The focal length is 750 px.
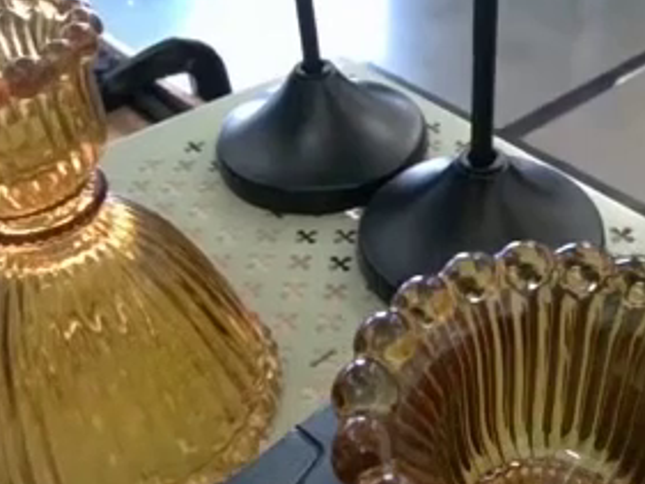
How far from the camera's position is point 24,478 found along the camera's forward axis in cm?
15.5

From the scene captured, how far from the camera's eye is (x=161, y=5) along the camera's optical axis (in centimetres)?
290.5

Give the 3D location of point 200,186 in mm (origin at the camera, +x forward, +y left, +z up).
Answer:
(244, 36, 17)

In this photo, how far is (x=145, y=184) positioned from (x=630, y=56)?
2342 millimetres

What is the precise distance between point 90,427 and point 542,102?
6.958 ft

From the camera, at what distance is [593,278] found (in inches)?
3.15

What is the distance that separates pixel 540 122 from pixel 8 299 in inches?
79.94

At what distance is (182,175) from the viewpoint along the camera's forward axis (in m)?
0.251

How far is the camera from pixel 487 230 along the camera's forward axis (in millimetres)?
185

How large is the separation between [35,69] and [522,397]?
8.6cm

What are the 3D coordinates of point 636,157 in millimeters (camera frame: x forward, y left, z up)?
(1852, -823, 225)

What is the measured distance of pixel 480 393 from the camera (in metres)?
0.084

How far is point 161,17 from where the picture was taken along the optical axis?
9.293 feet

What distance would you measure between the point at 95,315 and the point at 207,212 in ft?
0.296

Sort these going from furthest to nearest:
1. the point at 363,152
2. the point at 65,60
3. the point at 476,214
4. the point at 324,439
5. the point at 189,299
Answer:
the point at 363,152 → the point at 476,214 → the point at 189,299 → the point at 65,60 → the point at 324,439

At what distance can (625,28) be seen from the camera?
94.68 inches

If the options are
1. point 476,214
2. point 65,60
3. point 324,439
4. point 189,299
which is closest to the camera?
point 324,439

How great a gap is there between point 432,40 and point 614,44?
60.0cm

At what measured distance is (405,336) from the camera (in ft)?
0.258

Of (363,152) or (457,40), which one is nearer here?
(363,152)

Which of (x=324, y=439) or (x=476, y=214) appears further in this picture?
(x=476, y=214)

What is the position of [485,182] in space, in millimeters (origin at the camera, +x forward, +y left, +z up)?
(188, -42, 15)

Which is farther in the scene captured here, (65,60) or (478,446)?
(65,60)
